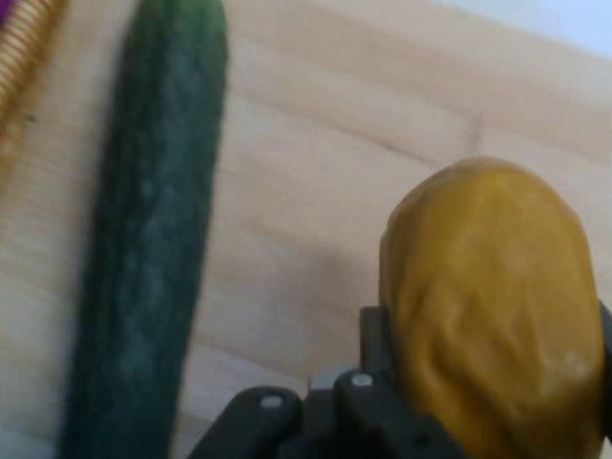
Input: Which is the more faraway one, the potato located at [494, 306] or the surface at [133, 47]?
Output: surface at [133, 47]
Input: Which is the more faraway one, the cucumber located at [151, 252] or the surface at [329, 109]?
Output: surface at [329, 109]
Input: Which is the more faraway one, the surface at [156, 234] or the surface at [293, 165]?
Output: surface at [293, 165]
Input: Checking: how far is the surface at [393, 72] from my camera right now in centimetres? Number only.
Output: 33.3
Input: Estimate the true distance between the potato located at [494, 306] and the surface at [293, 165]. Use centimetres. Number only.
Output: 17.9
Input: How far from the camera would you say the surface at [160, 35] is in centimetres? Number only.
Output: 29.3
Input: How far from the camera would you say the surface at [252, 135] is in centimetres? Number only.
Output: 32.2
